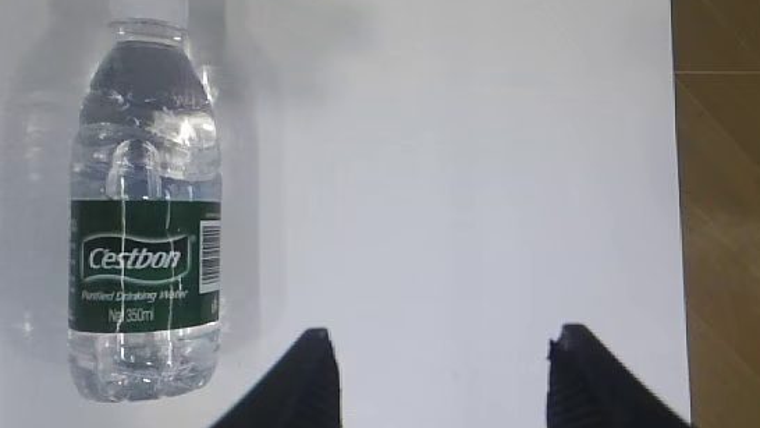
Determine the axial distance between the fingertips and the bottle at (x=146, y=180). Round it.
=> 16 centimeters
What lateral correction lines the TCP up with the bottle at (x=146, y=180)? Round it.
=> left: 12 centimeters
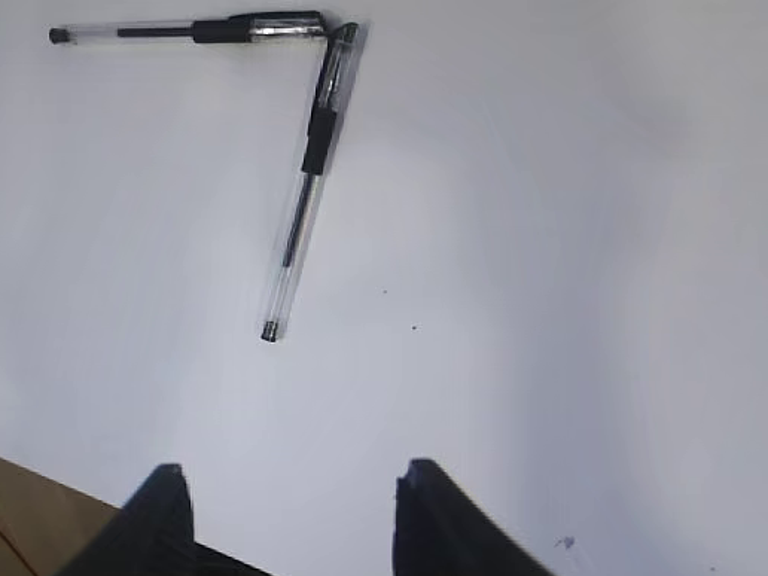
Determine the axial distance between the fingertips and the pen at (x=256, y=26). Round it.
=> 27 centimeters
What lateral correction lines the TCP up with the pen at (x=256, y=26)? Round it.
=> left: 1 centimeter
